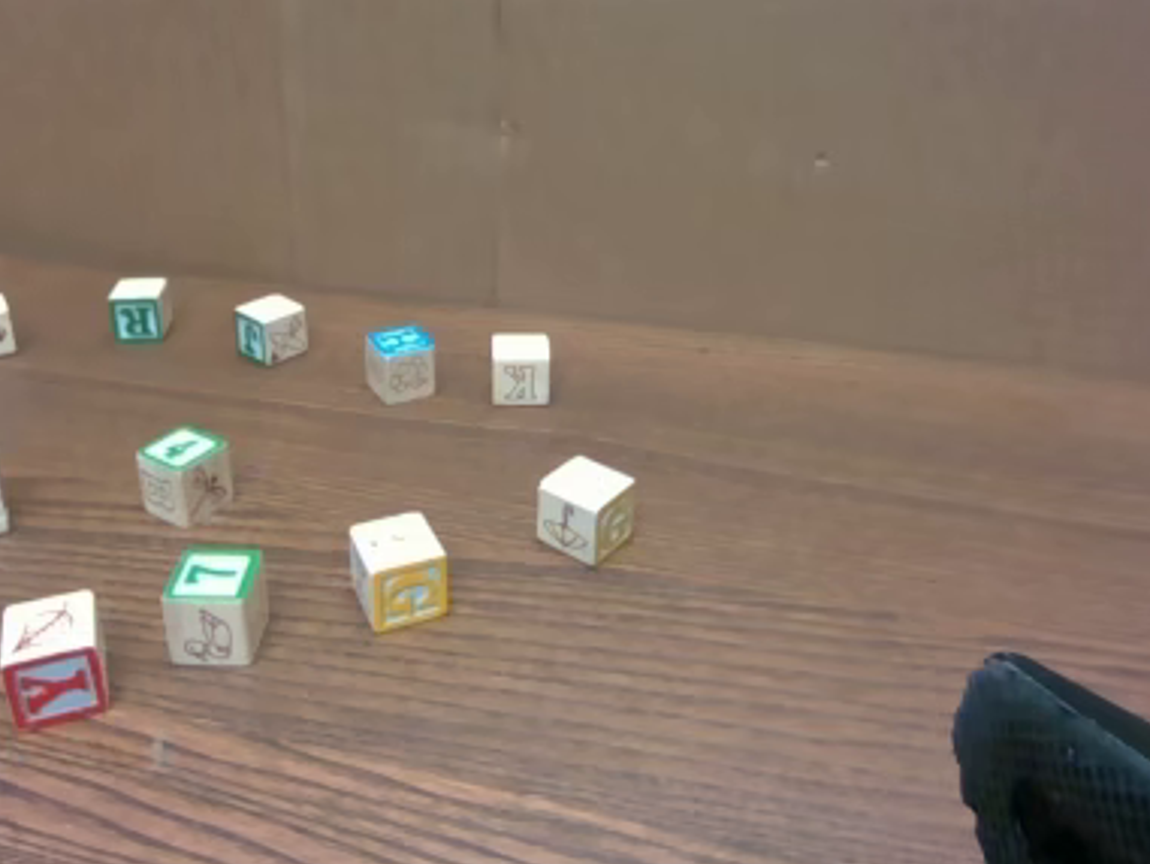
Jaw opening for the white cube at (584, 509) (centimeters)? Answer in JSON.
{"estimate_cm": 4}
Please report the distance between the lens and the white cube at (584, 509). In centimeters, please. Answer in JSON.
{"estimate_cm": 40}
